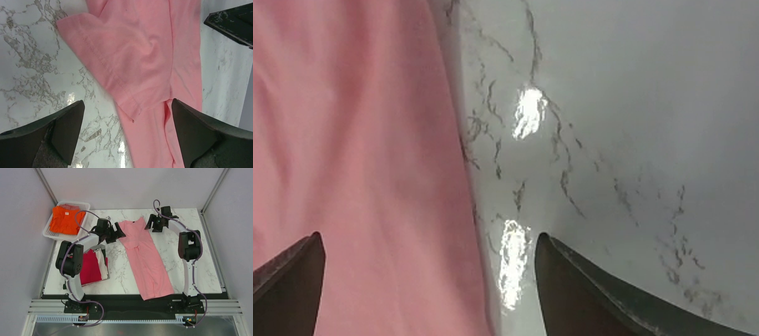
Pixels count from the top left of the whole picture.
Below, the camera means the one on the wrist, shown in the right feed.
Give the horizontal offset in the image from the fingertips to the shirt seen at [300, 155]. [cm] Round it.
left by 5cm
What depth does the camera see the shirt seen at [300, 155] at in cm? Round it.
19cm
